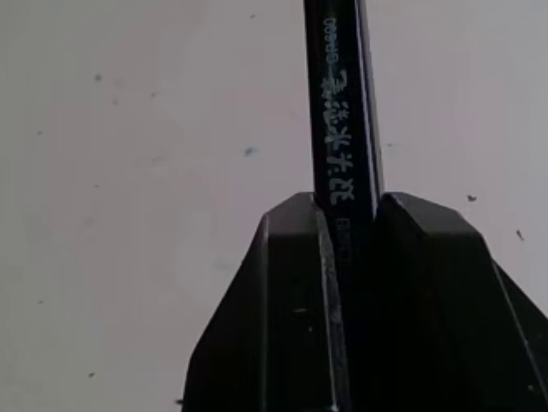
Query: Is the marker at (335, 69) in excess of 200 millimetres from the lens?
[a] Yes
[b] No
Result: b
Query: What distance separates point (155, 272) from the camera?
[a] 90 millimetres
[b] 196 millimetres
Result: b
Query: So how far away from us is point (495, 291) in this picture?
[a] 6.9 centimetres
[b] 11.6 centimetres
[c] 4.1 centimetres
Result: a
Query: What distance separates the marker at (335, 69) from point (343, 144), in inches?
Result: 0.5 inches
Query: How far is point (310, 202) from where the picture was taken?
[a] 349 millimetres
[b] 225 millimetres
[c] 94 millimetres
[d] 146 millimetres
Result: c
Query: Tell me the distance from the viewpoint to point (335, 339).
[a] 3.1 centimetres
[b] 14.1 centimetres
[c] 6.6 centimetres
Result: c
